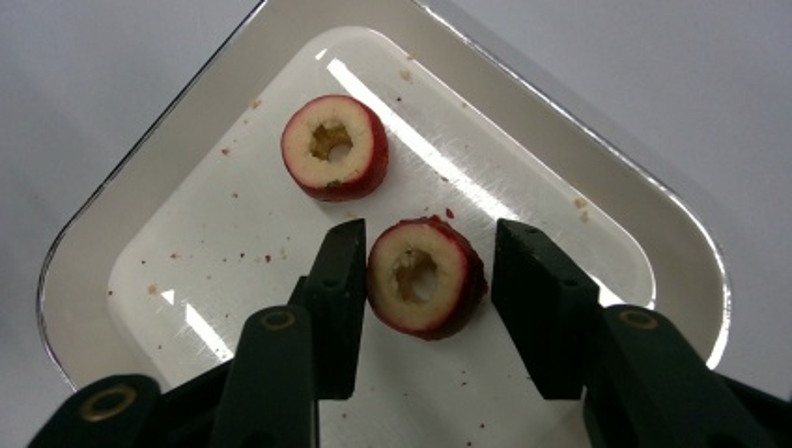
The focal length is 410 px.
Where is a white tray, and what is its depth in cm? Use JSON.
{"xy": [185, 247], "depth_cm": 13.5}
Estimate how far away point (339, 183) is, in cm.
10.7
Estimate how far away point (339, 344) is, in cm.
7.0
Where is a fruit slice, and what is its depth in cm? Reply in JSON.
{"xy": [333, 139], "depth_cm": 11.8}
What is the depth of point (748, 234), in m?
0.10
